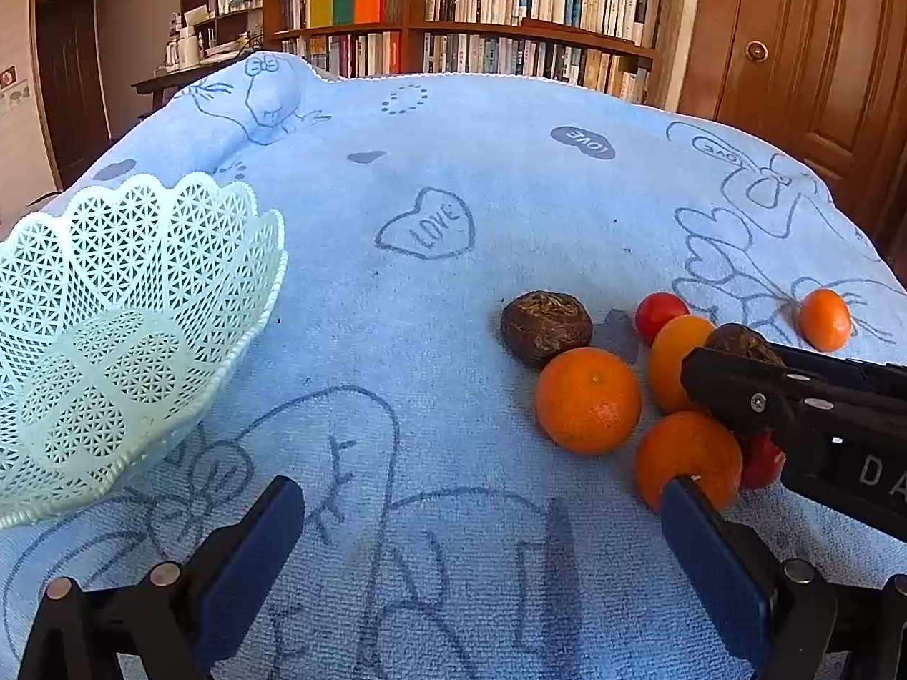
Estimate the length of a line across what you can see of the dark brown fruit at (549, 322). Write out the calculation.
Real size ≈ 3.8 cm
Endpoints: (505, 345), (582, 306)
Apparent size = √((582 − 505)² + (345 − 306)²) = 86 px
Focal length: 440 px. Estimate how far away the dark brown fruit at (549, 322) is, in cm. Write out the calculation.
Depth = focal length × real size ÷ apparent size = 440 × 3.8 ÷ 86 = 19.4 cm
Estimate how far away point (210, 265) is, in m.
0.191
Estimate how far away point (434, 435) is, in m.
0.159
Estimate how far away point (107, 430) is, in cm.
13.4
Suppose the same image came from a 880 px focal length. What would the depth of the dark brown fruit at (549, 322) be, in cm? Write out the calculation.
Depth = focal length × real size ÷ apparent size = 880 × 3.8 ÷ 86 = 38.9 cm
